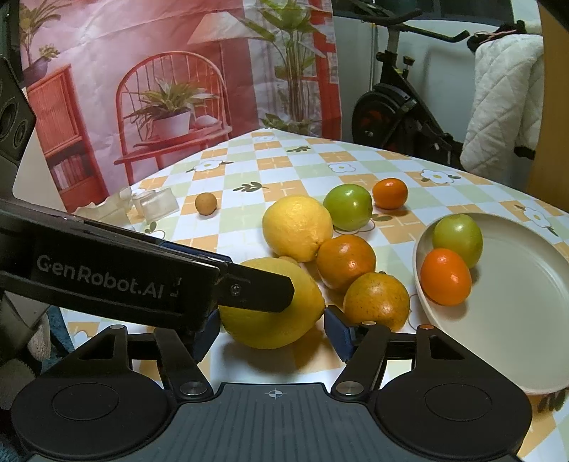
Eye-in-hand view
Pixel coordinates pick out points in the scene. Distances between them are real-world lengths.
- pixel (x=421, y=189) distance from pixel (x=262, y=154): 11.4 inches
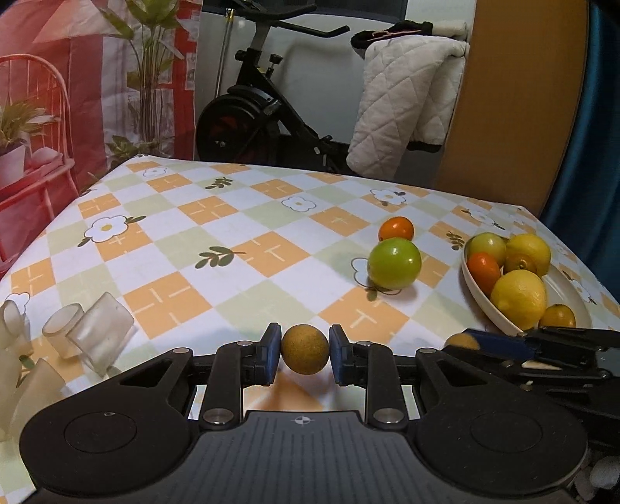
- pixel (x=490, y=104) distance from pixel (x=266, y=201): 23.1 inches
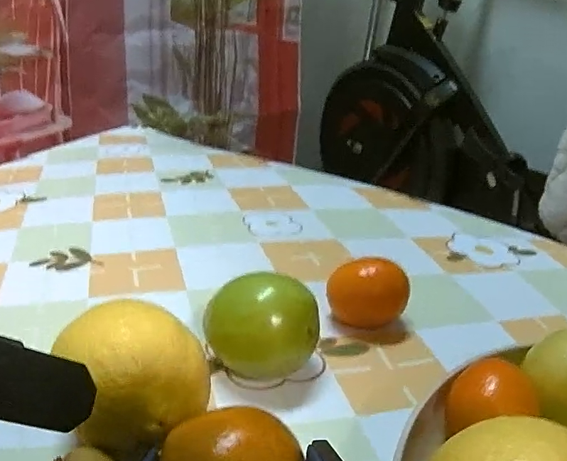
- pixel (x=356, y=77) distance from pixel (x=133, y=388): 51.0 inches
